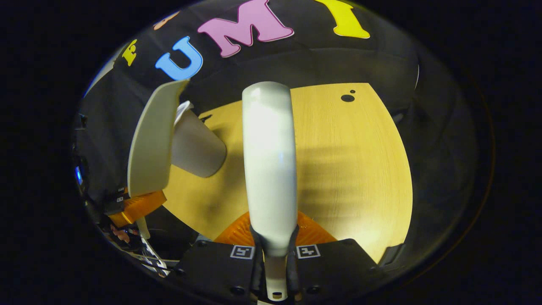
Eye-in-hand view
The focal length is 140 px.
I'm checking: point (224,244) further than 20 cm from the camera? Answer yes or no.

No

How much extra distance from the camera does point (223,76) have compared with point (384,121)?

The difference in camera distance, point (223,76) minus point (384,121), is 27.8 cm.

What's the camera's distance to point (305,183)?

The camera sees point (305,183) at a depth of 34.3 cm.

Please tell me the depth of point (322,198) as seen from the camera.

The camera depth at point (322,198) is 30.3 cm.

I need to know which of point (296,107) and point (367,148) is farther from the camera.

Between point (296,107) and point (367,148), the one lying at greater depth is point (296,107).

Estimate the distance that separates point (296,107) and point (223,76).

Measured in 3D, the distance from point (296,107) to point (223,76) is 48.8 cm.

